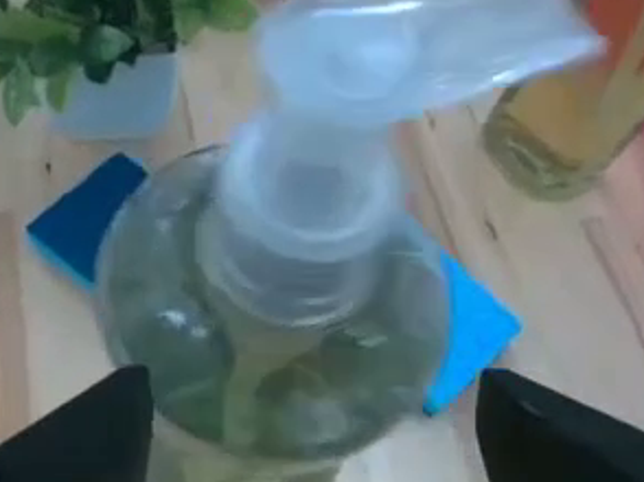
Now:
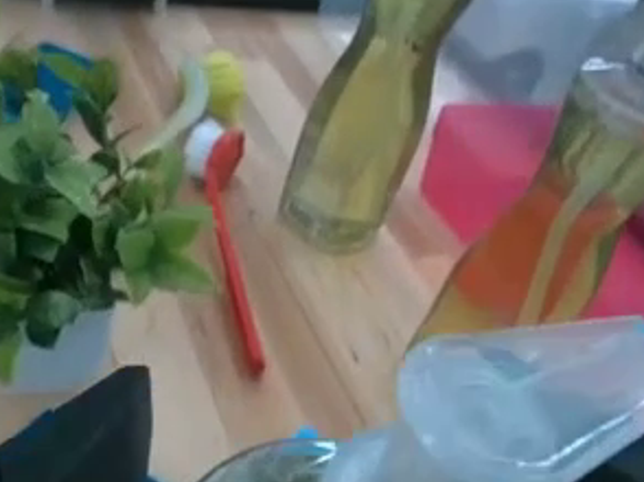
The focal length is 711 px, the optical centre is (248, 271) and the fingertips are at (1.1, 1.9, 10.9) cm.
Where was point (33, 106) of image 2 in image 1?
out of view
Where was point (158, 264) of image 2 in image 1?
[210, 1]
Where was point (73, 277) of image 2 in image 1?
[129, 15]
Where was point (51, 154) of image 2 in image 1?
out of view
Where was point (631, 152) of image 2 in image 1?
out of view
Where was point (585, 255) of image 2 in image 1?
out of view
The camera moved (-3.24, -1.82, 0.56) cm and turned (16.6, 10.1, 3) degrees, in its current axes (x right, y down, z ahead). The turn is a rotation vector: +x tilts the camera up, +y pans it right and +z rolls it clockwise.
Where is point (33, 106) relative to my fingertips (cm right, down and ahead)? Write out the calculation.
Same point in image 1: out of view, so can't triangulate
Depth by eye ≈ 24.4 cm
Right of the camera = (x - centre x) * depth / focal length = (33 - 248) * 24.4 / 711 = -7.4 cm
Down from the camera = (y - centre y) * depth / focal length = (106 - 271) * 24.4 / 711 = -5.7 cm
Offset = (right, down, depth) - fingertips = (-7.4, -5.7, 24.4) - (1.1, 1.9, 10.9) = (-8.5, -7.6, 13.5) cm
Would closing now pinch that exact spot? no
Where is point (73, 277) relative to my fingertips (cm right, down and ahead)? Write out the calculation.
Same point in image 1: (129, 15)
Lens distortion: small
With the camera's turn undone = (129, 15) rotated by (-16.6, -10.1, -3) degrees = (-3, 235)
Shift in x = -3 - 73 = -76 px
Pixels from centre = -3 - 248 = -251 px
Depth = (focal length * move right - pixels from centre * move ahead) / shift = (711 * (-3.24) - (-251) * 0.56) / (-76) = (-2303.64 - (-140.56)) / (-76) = -2163.08 / (-76) = 28.5 cm
Right of the camera = (x - centre x) * depth / focal length = (73 - 248) * 28.5 / 711 = -7.0 cm
Down from the camera = (y - centre y) * depth / focal length = (277 - 271) * 28.5 / 711 = 0.2 cm
Offset = (right, down, depth) - fingertips = (-7.0, 0.2, 28.5) - (1.1, 1.9, 10.9) = (-8.1, -1.7, 17.6) cm
Would closing now pinch that exact spot? no
